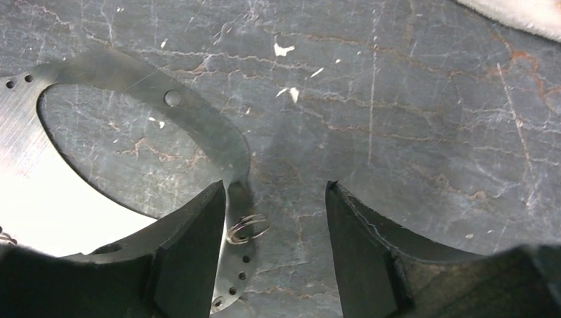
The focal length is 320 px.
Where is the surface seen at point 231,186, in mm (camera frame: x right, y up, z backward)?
(-26, -14, -168)

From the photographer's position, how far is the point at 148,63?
16.8 centimetres

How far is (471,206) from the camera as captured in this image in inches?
6.84

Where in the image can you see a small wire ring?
(247,228)

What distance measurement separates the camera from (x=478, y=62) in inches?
6.95

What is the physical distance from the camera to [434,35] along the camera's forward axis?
6.92 inches

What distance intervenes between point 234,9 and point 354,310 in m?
0.15

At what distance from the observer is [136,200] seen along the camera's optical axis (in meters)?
0.17

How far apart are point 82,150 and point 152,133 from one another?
3.8 centimetres

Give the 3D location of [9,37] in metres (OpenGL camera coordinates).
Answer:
(-0.143, 0.064, -0.165)

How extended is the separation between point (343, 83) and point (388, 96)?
0.03m

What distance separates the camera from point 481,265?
41mm

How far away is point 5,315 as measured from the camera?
34 mm

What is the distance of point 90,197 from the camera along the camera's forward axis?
16.3 cm

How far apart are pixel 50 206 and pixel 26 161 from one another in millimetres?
26
